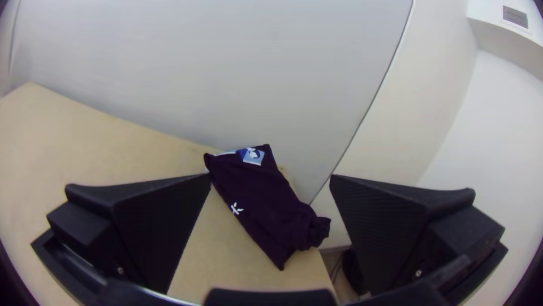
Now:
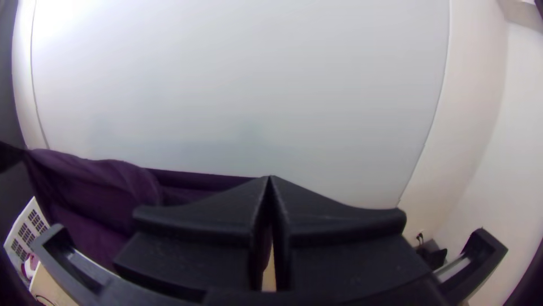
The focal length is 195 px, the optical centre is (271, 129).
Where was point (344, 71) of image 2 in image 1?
out of view
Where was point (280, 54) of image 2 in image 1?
out of view
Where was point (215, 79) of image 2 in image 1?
out of view
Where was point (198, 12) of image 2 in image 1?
out of view
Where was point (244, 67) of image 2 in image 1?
out of view
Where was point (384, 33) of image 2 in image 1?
out of view
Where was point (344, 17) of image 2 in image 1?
out of view
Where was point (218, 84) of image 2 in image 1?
out of view
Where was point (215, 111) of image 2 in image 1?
out of view
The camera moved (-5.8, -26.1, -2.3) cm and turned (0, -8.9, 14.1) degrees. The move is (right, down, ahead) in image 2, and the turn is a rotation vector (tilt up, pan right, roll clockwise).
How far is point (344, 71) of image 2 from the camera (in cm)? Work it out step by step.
Same point in image 1: out of view, so can't triangulate
Estimated depth: about 34.1 cm
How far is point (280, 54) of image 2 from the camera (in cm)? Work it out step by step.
Same point in image 1: out of view, so can't triangulate
Estimated depth: about 33.5 cm
